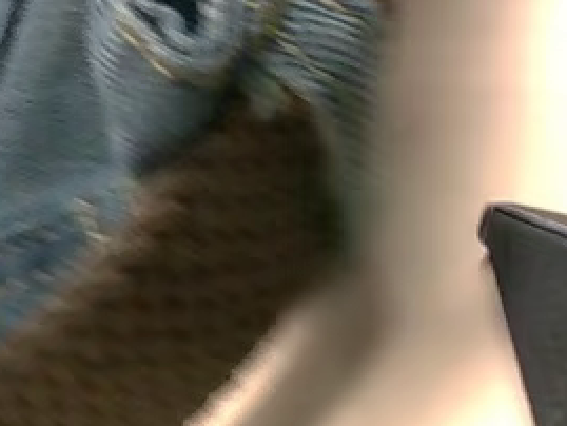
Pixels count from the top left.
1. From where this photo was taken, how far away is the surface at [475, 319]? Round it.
Around 4 inches.
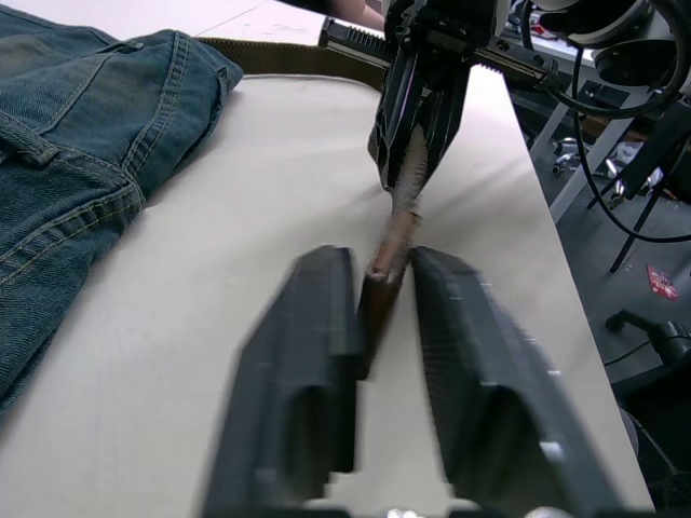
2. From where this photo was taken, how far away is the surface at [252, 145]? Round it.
Around 11 inches.
